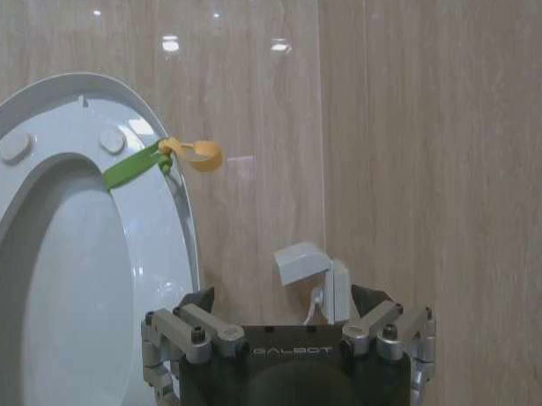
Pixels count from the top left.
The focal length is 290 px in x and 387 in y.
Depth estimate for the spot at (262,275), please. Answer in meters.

about 0.770 m

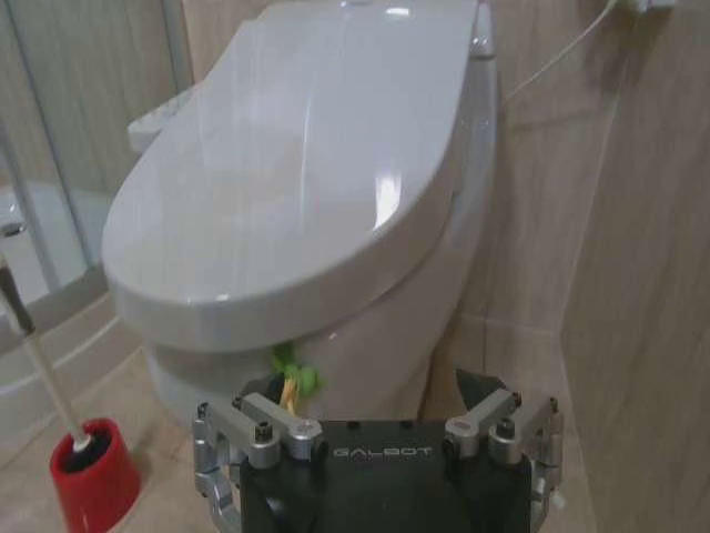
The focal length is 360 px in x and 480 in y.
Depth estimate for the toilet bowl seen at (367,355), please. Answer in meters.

about 0.335 m

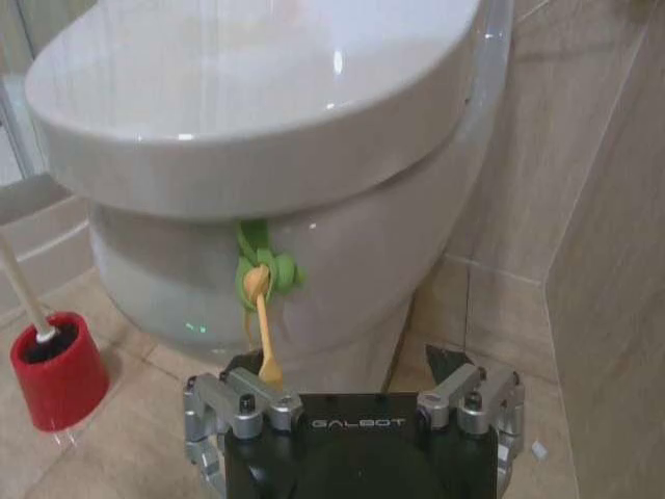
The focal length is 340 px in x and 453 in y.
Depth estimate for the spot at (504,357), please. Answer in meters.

about 0.696 m

